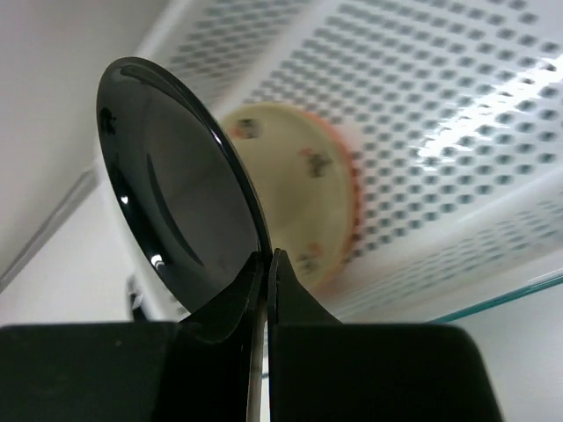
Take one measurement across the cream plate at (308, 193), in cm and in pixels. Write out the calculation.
True span ≈ 13.3 cm
Edge pixels: (269, 102), (340, 266)
Span in the image = √((340 - 269)² + (266 - 102)²) = 179 px
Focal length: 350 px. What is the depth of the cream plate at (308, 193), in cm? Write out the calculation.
Depth = focal length × true span / span in the image = 350 × 13.3 / 179 = 26.0 cm
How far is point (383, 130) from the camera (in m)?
0.248
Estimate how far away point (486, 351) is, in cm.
22.4
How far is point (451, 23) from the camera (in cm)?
21.8
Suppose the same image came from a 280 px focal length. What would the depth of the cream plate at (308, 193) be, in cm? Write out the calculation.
Depth = focal length × true span / span in the image = 280 × 13.3 / 179 = 20.8 cm
